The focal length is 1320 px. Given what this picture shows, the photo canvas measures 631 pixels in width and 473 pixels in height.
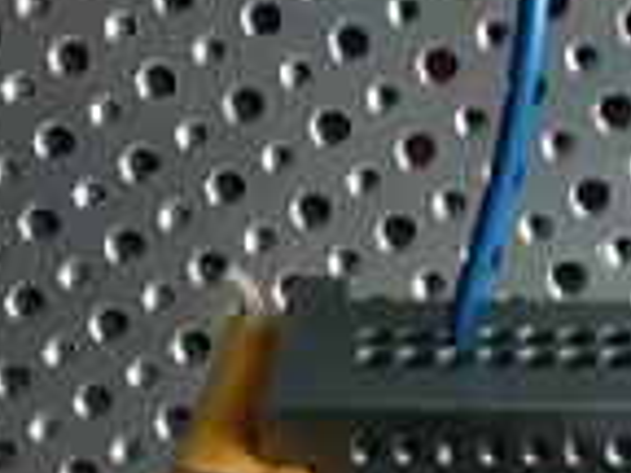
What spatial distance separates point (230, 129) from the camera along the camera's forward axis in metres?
0.300

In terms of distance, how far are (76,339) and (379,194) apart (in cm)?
8.1

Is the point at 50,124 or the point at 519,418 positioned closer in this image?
the point at 519,418

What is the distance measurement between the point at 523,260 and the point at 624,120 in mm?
39

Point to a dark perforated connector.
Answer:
(497, 374)

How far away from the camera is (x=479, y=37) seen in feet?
0.931

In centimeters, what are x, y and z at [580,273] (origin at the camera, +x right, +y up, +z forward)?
(6.1, -0.9, 29.8)

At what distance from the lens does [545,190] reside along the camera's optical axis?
0.290 meters

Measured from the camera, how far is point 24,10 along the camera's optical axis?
11.92 inches

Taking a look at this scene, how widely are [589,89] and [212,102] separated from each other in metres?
0.084

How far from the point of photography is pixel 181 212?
31.3 centimetres

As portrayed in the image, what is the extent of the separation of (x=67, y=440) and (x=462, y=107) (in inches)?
4.98

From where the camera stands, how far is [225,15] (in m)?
0.293

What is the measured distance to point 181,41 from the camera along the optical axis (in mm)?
296

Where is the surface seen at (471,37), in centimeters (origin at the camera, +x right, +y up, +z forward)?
(3.4, 4.3, 28.3)

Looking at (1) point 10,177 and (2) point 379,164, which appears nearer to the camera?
(2) point 379,164

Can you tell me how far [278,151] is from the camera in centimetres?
30.4

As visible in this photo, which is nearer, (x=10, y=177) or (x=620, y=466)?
(x=620, y=466)
